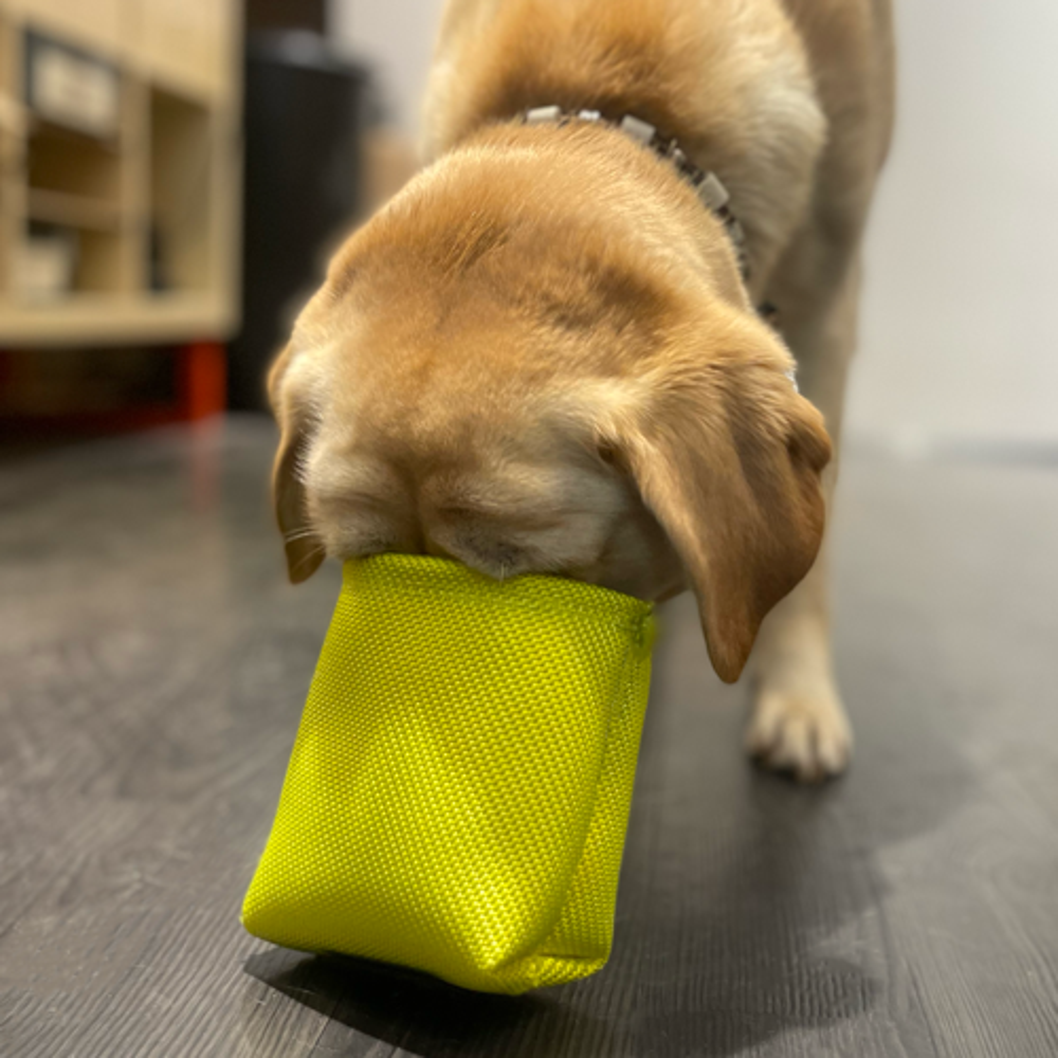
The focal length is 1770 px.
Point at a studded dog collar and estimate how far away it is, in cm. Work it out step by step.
Location: (667, 153)
Opposite edges: (538, 106), (743, 231)
Apparent span = √((743 − 538)² + (231 − 106)²) = 240 px
True span ≈ 11.8 cm
Depth = focal length × true span / apparent span = 1770 × 11.8 / 240 = 87.0 cm
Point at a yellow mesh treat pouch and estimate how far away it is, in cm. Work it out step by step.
Location: (460, 779)
Opposite edges: (392, 961), (532, 580)
Apparent span = √((532 − 392)² + (961 − 580)²) = 406 px
True span ≈ 15.8 cm
Depth = focal length × true span / apparent span = 1770 × 15.8 / 406 = 68.9 cm
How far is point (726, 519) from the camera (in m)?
0.693
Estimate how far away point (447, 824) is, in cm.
67.2
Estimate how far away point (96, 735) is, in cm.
95.7
